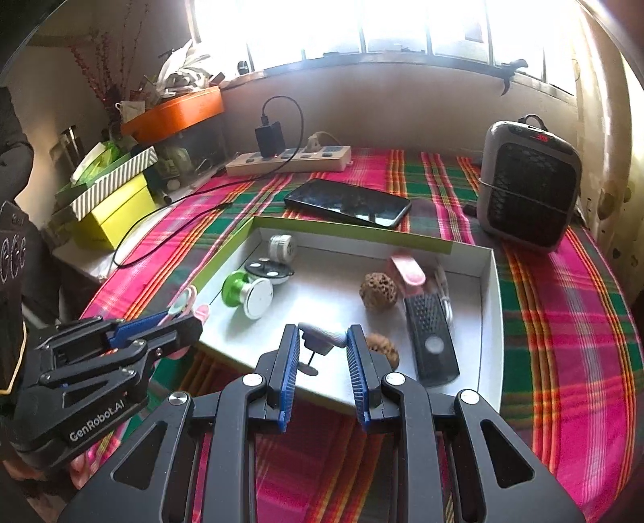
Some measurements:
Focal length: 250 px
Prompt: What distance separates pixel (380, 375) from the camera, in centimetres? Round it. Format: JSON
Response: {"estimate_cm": 8}

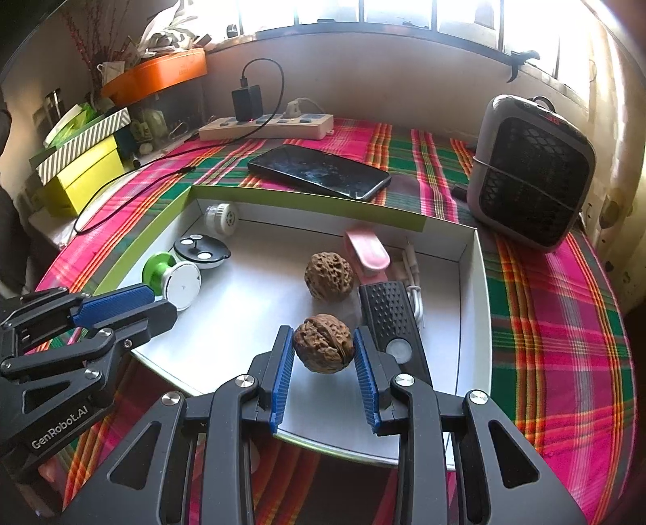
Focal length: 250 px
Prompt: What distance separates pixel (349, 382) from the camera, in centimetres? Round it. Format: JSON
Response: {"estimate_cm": 12}

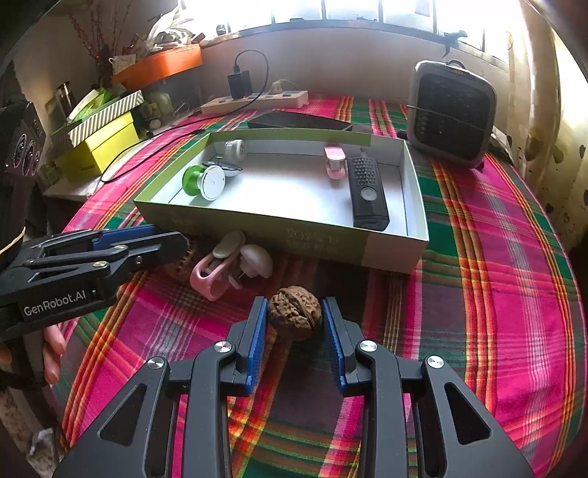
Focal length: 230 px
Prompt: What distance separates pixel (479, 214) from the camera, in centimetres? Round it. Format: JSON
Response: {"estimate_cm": 18}

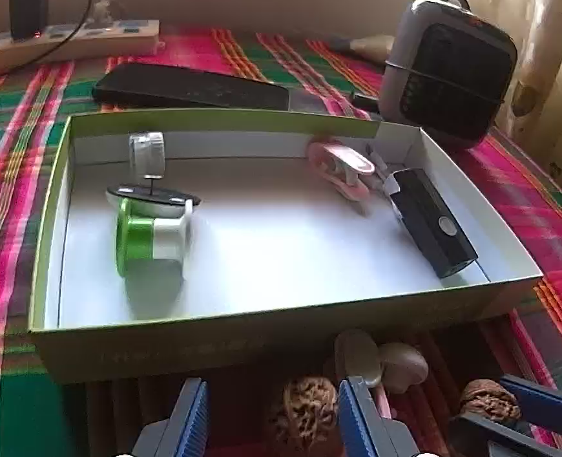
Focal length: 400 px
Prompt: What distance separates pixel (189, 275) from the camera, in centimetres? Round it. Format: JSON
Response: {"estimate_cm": 18}

